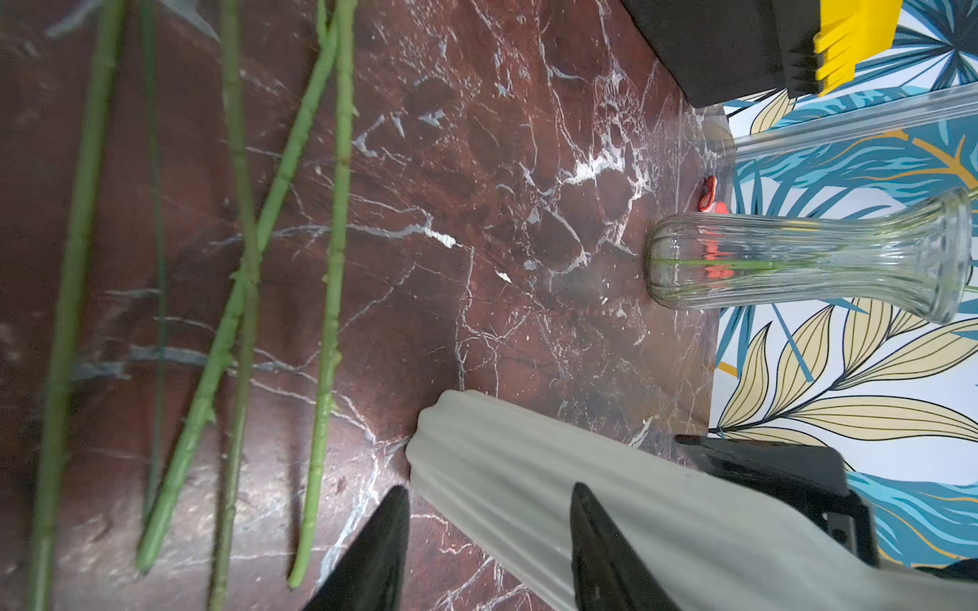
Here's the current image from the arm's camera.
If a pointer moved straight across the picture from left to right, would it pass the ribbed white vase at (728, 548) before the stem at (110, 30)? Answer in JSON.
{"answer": "no"}
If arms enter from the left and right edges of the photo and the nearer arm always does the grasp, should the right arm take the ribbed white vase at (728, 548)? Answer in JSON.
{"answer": "yes"}
